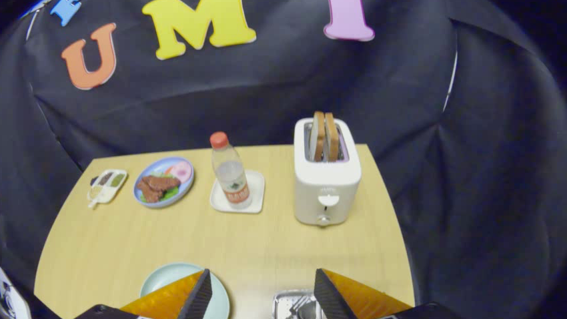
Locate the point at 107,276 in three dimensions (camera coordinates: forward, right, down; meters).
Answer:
(0.312, -0.433, 0.320)

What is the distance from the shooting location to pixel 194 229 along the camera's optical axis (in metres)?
0.456

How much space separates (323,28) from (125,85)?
0.704 metres

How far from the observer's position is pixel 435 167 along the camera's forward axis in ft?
2.259

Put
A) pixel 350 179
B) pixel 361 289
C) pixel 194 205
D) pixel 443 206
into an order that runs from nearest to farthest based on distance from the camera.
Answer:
pixel 361 289 → pixel 350 179 → pixel 194 205 → pixel 443 206

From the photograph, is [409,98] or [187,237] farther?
[409,98]

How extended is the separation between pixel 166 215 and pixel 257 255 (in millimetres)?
277

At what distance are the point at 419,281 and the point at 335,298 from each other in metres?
0.991

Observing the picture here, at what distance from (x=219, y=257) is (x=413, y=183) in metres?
0.857

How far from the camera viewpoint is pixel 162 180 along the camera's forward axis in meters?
0.548

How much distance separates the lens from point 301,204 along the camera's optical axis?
411 mm

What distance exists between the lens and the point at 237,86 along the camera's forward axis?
0.643 metres

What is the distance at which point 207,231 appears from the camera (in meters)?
0.453

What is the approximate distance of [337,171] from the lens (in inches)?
14.56

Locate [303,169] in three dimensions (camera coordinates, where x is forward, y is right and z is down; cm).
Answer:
(37.9, 3.6, 1.9)

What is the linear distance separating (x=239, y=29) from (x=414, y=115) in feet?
2.232

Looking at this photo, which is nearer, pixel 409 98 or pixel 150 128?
pixel 409 98

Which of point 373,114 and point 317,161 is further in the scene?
point 373,114

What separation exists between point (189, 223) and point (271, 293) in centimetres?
27.6

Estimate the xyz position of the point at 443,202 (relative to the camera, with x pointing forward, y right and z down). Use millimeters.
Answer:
(629, 617, 161)

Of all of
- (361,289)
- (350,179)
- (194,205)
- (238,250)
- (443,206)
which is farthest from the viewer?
(443,206)

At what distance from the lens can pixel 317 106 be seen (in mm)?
698

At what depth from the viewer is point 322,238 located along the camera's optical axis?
43.4cm
